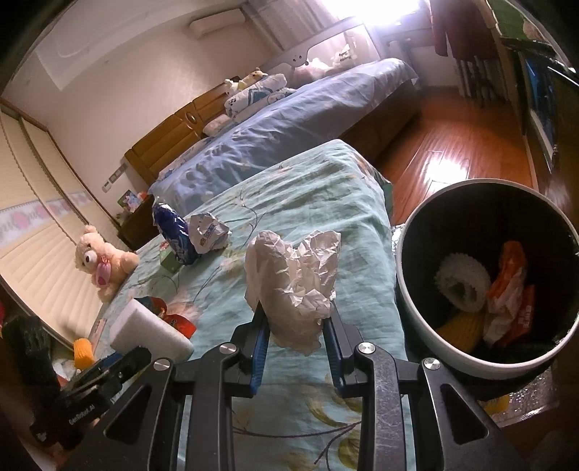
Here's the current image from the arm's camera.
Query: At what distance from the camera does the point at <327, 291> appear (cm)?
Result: Roughly 10.9 centimeters.
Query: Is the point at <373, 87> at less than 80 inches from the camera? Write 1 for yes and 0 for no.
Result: 1
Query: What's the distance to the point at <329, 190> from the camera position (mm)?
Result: Roughly 263 millimeters.
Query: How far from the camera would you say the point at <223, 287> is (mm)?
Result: Roughly 245 millimeters.
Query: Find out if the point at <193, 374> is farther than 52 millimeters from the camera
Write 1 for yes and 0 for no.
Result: 1
